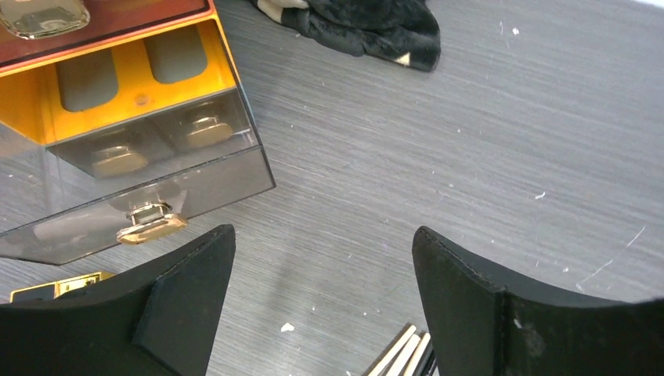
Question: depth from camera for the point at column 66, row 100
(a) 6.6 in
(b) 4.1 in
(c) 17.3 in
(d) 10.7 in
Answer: d

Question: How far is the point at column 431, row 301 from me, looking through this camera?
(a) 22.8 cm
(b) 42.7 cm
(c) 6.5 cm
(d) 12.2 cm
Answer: d

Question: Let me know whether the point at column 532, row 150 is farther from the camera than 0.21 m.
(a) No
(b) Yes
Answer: b

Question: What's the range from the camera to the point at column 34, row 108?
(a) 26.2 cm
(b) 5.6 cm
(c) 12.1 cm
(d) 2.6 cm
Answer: a

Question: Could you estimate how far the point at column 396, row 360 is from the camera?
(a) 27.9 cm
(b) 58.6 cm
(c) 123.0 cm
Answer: a

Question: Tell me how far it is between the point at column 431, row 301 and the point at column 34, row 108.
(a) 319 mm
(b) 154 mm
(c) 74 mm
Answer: a

